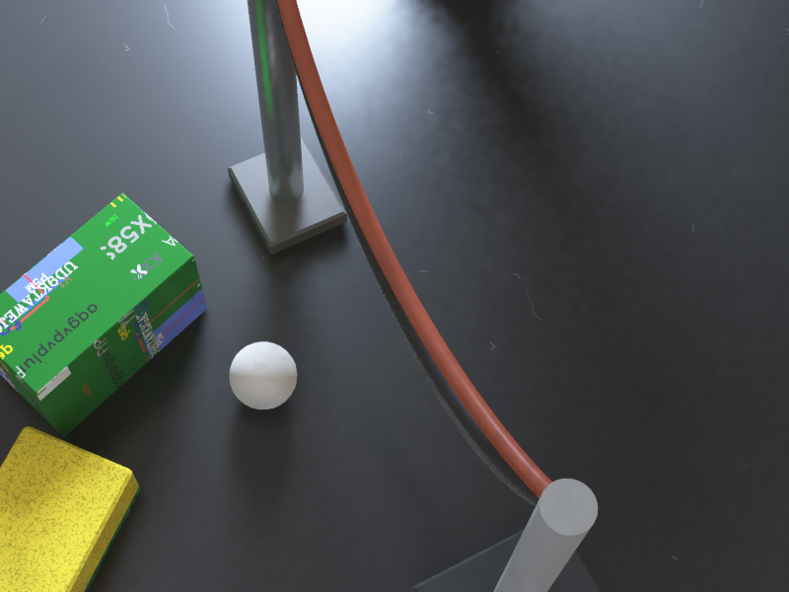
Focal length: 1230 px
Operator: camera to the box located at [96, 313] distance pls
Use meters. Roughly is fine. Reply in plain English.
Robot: The camera sees the box located at [96, 313] at a depth of 0.73 m.
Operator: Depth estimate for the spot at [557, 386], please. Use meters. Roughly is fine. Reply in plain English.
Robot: Looking through the camera, the spot at [557, 386] is about 0.81 m away.
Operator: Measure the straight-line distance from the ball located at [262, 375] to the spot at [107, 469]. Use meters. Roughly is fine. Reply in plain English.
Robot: distance from the ball located at [262, 375] to the spot at [107, 469] is roughly 0.11 m
